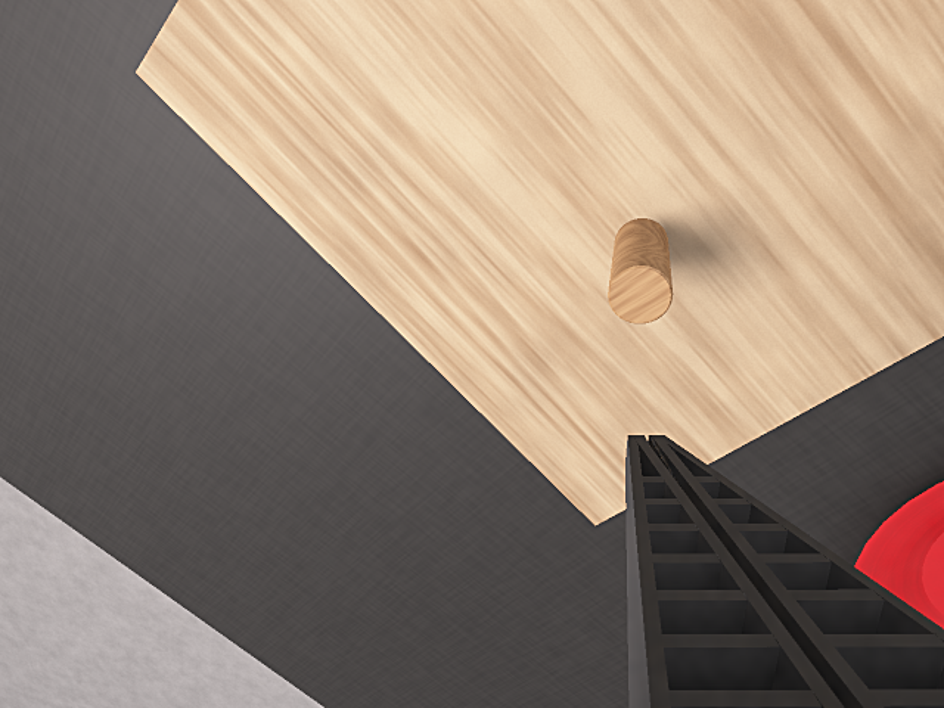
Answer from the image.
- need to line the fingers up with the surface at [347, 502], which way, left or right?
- left
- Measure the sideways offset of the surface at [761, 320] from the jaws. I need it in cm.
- right 9.8 cm
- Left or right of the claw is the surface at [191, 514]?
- left
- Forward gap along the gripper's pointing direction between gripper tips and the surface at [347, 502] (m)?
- around 0.240 m
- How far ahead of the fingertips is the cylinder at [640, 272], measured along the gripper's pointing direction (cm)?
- around 10.6 cm
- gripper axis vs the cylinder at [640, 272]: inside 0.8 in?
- no
